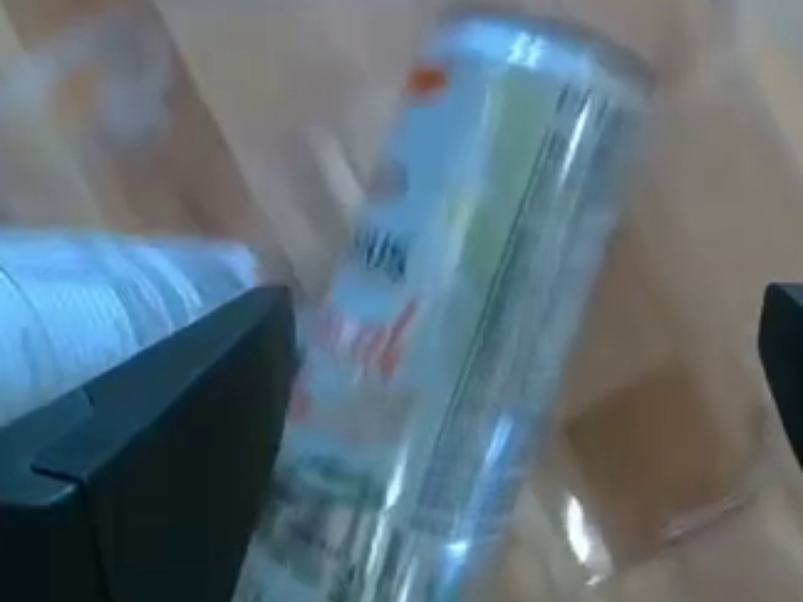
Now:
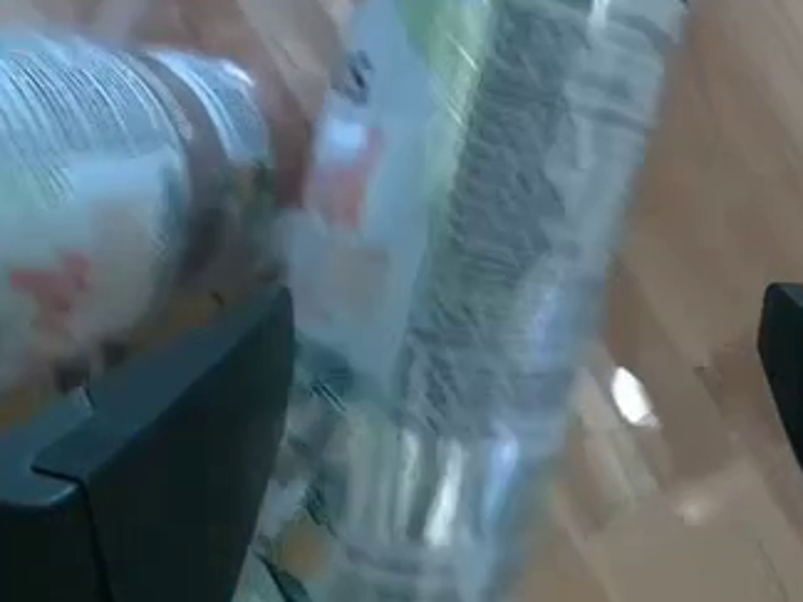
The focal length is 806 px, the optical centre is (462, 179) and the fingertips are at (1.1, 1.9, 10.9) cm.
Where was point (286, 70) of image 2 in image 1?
[289, 244]
